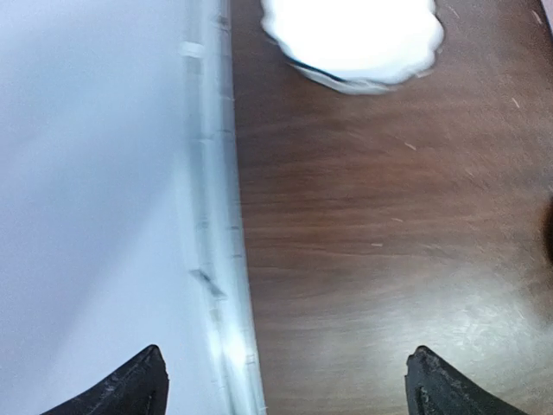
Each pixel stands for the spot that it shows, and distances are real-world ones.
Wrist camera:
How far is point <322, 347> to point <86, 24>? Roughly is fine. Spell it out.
thirty-one centimetres
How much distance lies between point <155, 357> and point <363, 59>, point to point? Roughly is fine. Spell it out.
twenty-two centimetres
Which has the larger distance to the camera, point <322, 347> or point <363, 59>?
point <322, 347>
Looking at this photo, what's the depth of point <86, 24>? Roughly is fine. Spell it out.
thirteen centimetres
